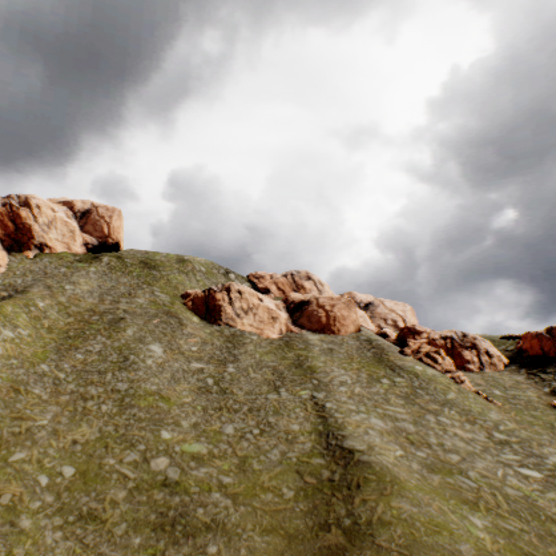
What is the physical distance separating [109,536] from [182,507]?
162 inches

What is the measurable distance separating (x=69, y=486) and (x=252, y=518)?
1099cm

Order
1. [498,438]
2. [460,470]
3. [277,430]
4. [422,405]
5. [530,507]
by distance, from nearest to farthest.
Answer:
[530,507] < [460,470] < [277,430] < [498,438] < [422,405]

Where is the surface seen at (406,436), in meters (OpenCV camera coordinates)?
(9.07, 11.63, 32.65)

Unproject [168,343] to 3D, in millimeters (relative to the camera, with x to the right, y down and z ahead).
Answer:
(-12420, 7391, 46258)

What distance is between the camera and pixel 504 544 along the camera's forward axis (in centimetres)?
2299

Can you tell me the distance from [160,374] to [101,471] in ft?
45.0

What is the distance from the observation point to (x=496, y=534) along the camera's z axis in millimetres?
23743

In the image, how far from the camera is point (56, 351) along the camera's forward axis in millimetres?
39264

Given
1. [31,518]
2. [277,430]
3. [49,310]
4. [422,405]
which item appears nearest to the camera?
[31,518]

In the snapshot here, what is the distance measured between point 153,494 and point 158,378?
14.7 m

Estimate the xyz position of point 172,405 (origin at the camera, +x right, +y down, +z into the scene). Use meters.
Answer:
(-8.94, 10.57, 34.66)

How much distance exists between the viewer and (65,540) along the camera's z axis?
20606 mm

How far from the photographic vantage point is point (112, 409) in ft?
107

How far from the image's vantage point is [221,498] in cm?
2473

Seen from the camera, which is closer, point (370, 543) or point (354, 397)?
point (370, 543)

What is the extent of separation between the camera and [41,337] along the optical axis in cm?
4145

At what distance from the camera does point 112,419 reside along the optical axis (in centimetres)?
3132

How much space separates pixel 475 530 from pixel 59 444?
82.9 ft

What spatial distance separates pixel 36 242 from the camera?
223 ft

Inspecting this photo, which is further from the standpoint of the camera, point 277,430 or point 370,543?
point 277,430

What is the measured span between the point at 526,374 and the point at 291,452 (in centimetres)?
3675
